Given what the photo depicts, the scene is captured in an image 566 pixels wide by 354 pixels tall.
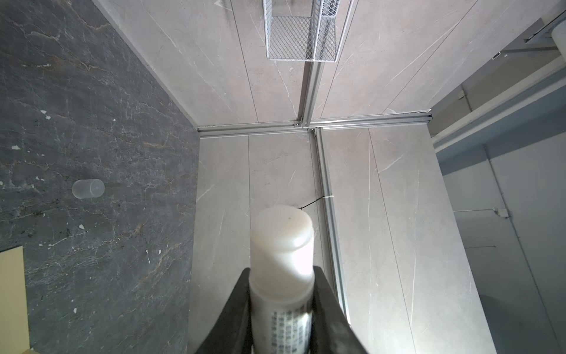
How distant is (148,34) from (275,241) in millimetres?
541

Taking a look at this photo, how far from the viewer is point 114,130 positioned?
35.8 centimetres

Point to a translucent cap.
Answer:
(87,188)

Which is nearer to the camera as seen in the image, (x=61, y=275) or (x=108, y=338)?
(x=61, y=275)

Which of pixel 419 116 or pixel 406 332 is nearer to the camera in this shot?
pixel 406 332

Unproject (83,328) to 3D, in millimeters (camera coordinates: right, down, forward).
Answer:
(-286, 216, 284)

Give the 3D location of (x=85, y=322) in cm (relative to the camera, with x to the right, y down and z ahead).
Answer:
(-28.6, 21.0, 28.5)

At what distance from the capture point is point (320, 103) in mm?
710

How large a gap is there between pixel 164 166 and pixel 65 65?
263 millimetres

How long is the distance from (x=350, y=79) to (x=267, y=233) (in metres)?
0.640

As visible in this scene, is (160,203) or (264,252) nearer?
(264,252)

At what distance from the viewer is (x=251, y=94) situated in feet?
2.088

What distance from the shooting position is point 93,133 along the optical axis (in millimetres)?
315

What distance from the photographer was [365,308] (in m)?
0.639

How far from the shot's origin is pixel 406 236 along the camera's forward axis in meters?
0.702

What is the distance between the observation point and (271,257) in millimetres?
64

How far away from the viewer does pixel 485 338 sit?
1.997 feet

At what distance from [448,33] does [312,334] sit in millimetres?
671
